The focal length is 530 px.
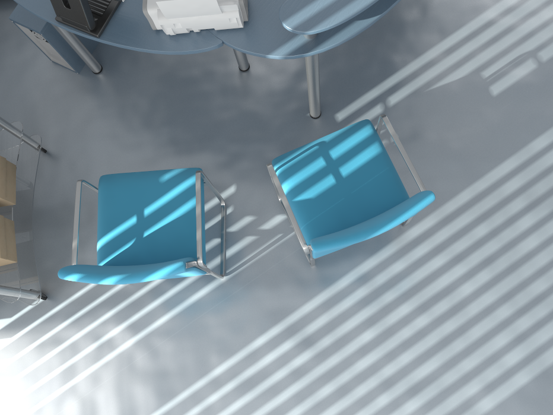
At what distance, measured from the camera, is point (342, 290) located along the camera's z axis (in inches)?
100

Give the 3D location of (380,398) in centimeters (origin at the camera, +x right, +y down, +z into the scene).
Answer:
(47, 87, 241)

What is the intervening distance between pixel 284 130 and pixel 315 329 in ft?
3.40

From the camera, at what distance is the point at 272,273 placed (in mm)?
2603

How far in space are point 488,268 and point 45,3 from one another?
231 cm

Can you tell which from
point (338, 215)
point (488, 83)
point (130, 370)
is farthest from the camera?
point (488, 83)

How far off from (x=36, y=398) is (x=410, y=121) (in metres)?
2.32

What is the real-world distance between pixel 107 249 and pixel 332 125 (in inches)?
50.8

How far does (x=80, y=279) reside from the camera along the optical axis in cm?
196

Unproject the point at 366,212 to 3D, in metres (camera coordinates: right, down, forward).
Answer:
(0.38, 0.02, 2.24)

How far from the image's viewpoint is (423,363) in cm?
243

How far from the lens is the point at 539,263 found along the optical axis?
249 cm

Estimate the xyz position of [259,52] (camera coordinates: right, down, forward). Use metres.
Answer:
(-0.07, -0.61, 2.06)

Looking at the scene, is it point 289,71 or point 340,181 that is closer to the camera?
point 340,181

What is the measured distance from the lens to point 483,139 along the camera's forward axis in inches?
105

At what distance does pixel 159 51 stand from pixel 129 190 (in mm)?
631

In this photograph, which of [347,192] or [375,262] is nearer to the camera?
[347,192]

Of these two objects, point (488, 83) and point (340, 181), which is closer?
point (340, 181)

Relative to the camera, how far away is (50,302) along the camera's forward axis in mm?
2675

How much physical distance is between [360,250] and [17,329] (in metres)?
1.77

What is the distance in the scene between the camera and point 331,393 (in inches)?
96.0

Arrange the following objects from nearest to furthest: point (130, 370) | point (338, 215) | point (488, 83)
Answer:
point (338, 215) → point (130, 370) → point (488, 83)

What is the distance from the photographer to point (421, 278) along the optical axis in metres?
2.53
